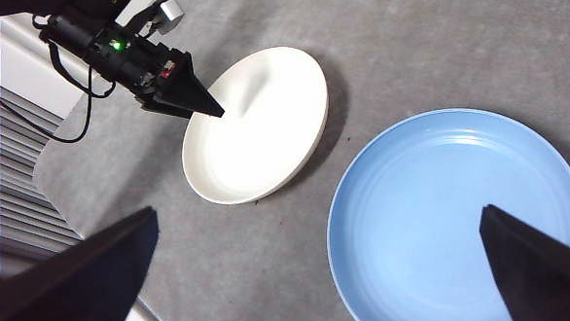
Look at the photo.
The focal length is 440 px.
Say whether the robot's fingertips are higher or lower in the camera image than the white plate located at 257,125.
Lower
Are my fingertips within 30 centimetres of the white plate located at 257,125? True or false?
False
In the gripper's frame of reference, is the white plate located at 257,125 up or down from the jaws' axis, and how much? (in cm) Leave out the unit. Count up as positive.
-13
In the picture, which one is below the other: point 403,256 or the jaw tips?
Point 403,256
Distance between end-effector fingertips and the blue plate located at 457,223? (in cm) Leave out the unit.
26
